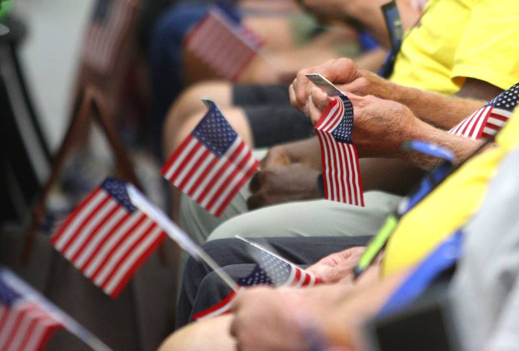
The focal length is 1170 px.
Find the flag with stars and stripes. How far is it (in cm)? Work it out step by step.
Location: (264, 276)
Edges: (193, 317), (296, 265)
Size in the image = sqrt((296 - 193)^2 + (317 - 265)^2) = 115 px
Real size ≈ 15.1 cm
Depth = focal length * real size / size in the image = 1170 * 15.1 / 115 = 153.6 cm
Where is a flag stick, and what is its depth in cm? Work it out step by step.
Location: (177, 234)
Edges: (126, 188), (237, 289)
Size in the image = sqrt((237 - 126)^2 + (289 - 188)^2) = 150 px
Real size ≈ 20.1 cm
Depth = focal length * real size / size in the image = 1170 * 20.1 / 150 = 156.8 cm
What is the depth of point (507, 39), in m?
1.759
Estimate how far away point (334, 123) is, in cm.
165.2
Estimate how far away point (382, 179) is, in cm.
186.2
